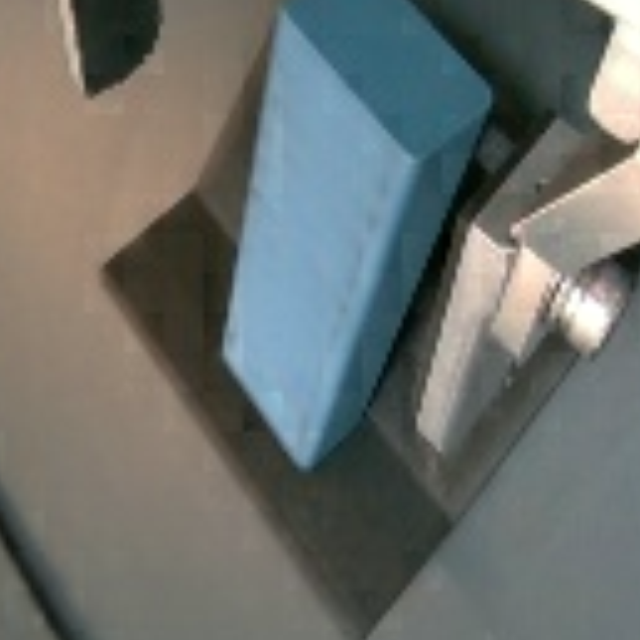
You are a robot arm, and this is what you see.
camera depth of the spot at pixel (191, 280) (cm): 25.1
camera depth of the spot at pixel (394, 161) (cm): 15.1
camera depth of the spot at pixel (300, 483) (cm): 22.8
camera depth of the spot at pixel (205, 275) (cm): 25.2
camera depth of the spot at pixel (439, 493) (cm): 23.3
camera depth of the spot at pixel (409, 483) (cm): 23.4
